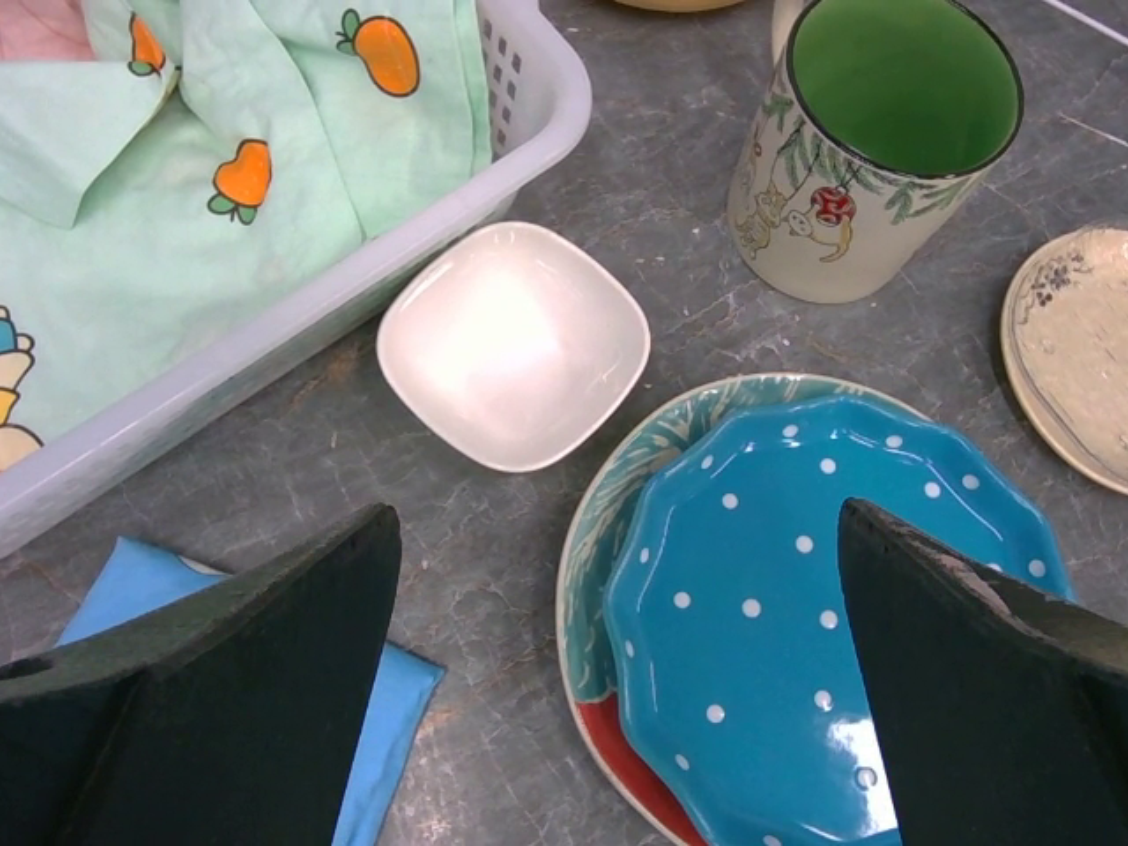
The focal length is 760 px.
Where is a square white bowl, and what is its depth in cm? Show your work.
Location: (512, 326)
Edge pixels: (432, 427), (596, 263)
Span in the image = sqrt((596 - 432)^2 + (427 - 263)^2) = 232 px
True span ≈ 10.2 cm
Depth = focal length * true span / span in the image = 760 * 10.2 / 232 = 33.4 cm
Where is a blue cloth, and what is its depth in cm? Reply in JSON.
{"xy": [148, 577], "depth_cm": 30.9}
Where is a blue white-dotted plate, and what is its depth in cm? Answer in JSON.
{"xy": [746, 718], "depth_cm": 30.5}
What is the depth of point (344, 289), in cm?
25.8
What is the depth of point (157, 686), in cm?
7.2
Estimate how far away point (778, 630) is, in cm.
31.8
